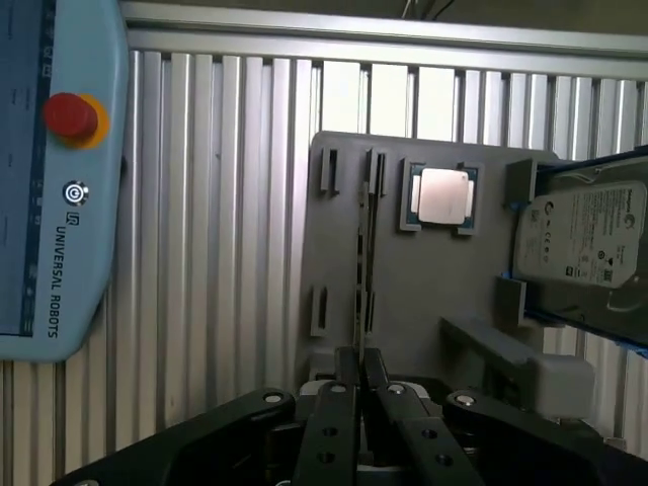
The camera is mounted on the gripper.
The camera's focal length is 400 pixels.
the grey holder tray near x=405, y=295 → the teach pendant near x=60, y=172 length: 0.270m
the processor chip near x=442, y=194 depth: 0.309m
the silver hard drive near x=587, y=237/the grey holder tray near x=405, y=295 closer to camera: the silver hard drive
the teach pendant near x=60, y=172 z distance from camera: 0.273m
measured distance the processor chip near x=442, y=194 to the silver hard drive near x=587, y=237: 0.102m
